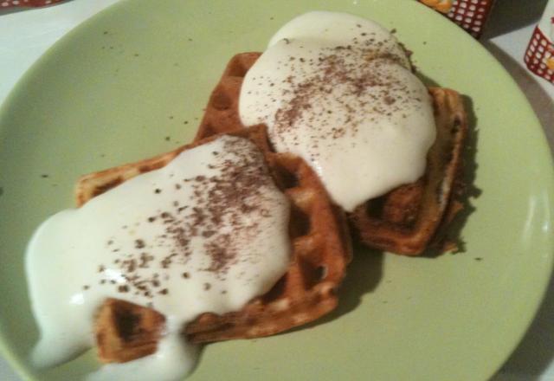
Estimate how far from the lens pixel x=52, y=79 is. (in centimetres) Number only.
47.4
Depth ordering question: pixel x=45, y=80 in front of the waffle at x=263, y=310 relative to the camera?
no
The dessert on plate at x=352, y=124 — depth? (in centimetres) Number only.
41.5
